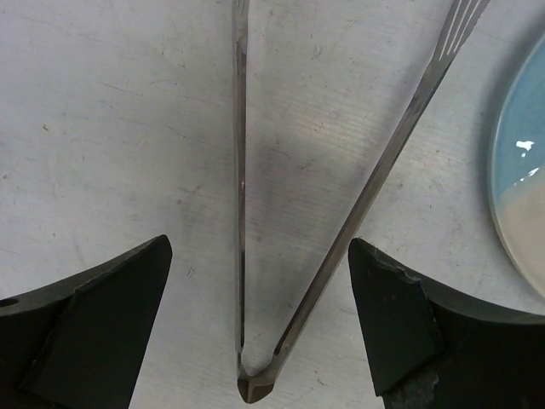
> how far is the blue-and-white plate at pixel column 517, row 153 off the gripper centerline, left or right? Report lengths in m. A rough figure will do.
right by 0.14 metres
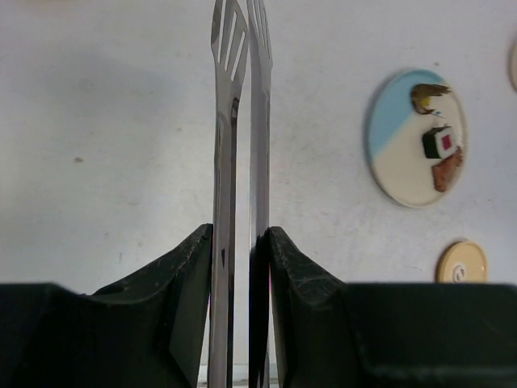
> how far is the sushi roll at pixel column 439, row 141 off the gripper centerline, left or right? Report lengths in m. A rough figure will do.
right by 0.28 metres
